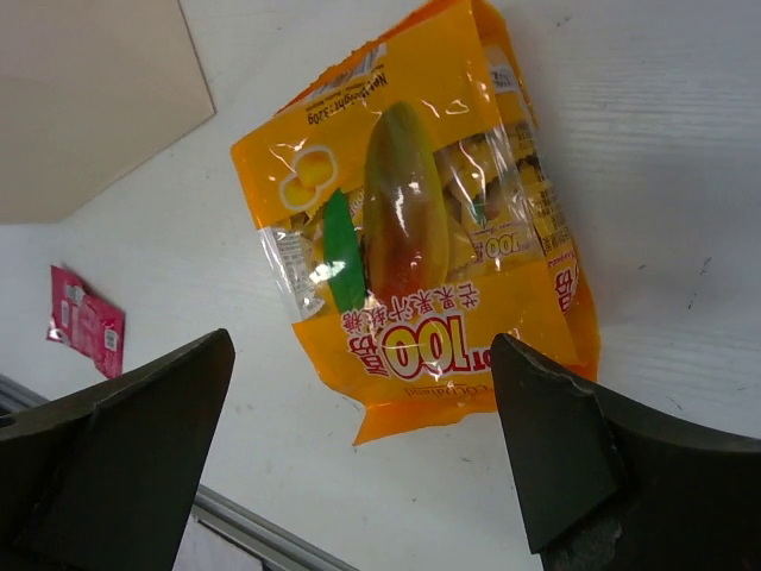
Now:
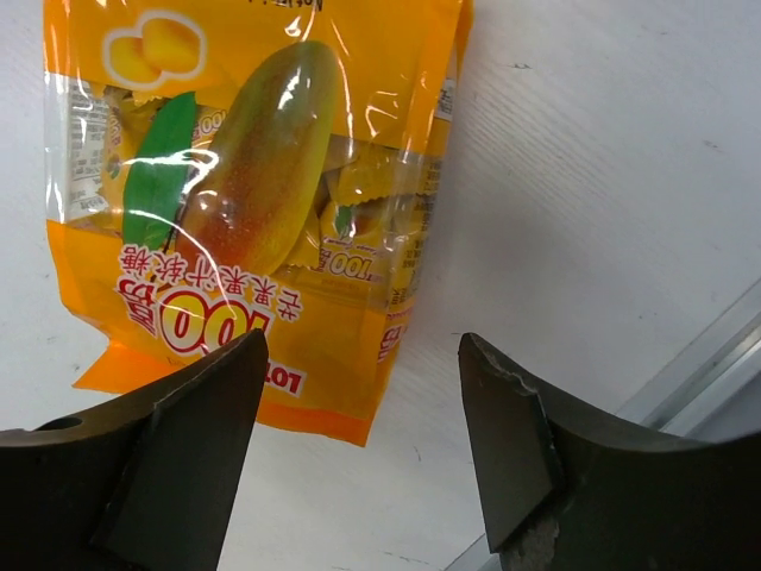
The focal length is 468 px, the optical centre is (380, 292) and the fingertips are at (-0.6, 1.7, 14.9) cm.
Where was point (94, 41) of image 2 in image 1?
[274, 194]
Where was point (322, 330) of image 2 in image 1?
[501, 301]
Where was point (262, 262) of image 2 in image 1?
[434, 276]
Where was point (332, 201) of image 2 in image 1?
[463, 204]
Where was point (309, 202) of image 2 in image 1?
[444, 212]
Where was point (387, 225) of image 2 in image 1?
[510, 198]
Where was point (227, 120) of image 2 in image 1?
[366, 192]
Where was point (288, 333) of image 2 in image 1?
[478, 318]
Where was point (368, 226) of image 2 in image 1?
[497, 207]
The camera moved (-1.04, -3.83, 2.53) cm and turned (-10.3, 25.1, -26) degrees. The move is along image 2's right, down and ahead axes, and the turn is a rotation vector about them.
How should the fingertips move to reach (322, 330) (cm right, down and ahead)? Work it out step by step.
In image 1: (501, 301)
Lens distortion: small
Without the rotation = (501, 301) rotated by (10.3, -25.1, 26) degrees = (302, 224)
Parallax in y = 224 - 330 = -106 px
Pixels from centre = 224 - 292 = -68 px
Depth = (focal length × move down - pixels from centre × move ahead) / parallax = (468 × (-3.83) - (-68) × 2.53) / (-106) = (-1792.44 - (-172.04)) / (-106) = -1620.4 / (-106) = 15.3 cm
Right of the camera = (x - centre x) × depth / focal length = (322 - 380) × 15.3 / 468 = -1.9 cm
Down from the camera = (y - centre y) × depth / focal length = (330 - 292) × 15.3 / 468 = 1.2 cm
Offset = (right, down, depth) - fingertips = (-1.9, 1.2, 15.3) - (-0.6, 1.7, 14.9) = (-1.3, -0.5, 0.4) cm
If I closed now, would that point be between the fingertips? maybe
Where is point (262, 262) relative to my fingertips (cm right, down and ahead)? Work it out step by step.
In image 1: (434, 276)
Lens distortion: small
Without the rotation = (434, 276) rotated by (10.3, -25.1, 26) degrees = (251, 168)
Parallax in y = 168 - 262 = -94 px
Pixels from centre = 168 - 292 = -124 px
Depth = (focal length × move down - pixels from centre × move ahead) / parallax = (468 × (-3.83) - (-124) × 2.53) / (-94) = (-1792.44 - (-313.72)) / (-94) = -1478.72 / (-94) = 15.7 cm
Right of the camera = (x - centre x) × depth / focal length = (262 - 380) × 15.7 / 468 = -4.0 cm
Down from the camera = (y - centre y) × depth / focal length = (262 - 292) × 15.7 / 468 = -1.0 cm
Offset = (right, down, depth) - fingertips = (-4.0, -1.0, 15.7) - (-0.6, 1.7, 14.9) = (-3.4, -2.7, 0.8) cm
If I closed now, would that point be between the fingertips? no
